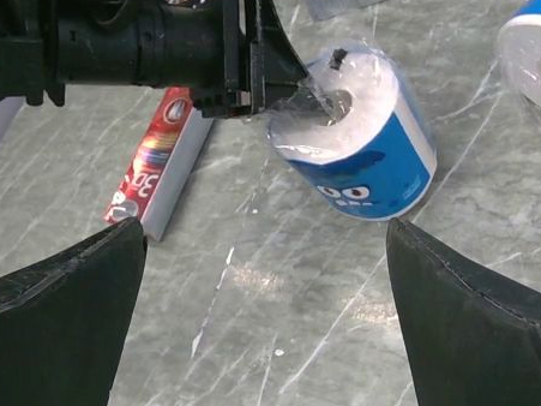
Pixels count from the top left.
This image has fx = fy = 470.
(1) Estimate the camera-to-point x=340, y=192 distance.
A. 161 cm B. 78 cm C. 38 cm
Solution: C
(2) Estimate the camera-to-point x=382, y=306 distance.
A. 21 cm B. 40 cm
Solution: B
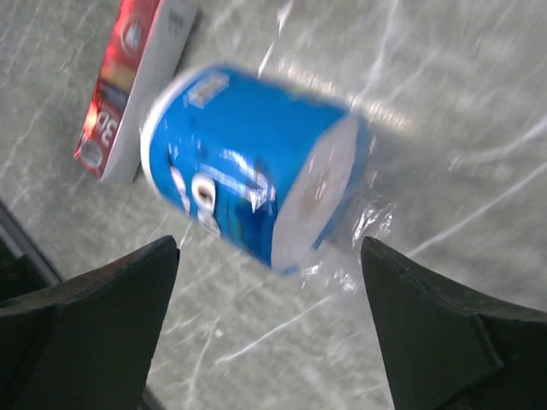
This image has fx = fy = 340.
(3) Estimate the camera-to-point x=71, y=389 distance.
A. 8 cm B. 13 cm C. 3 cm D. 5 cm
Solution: A
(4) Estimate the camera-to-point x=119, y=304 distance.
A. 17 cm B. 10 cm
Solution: B
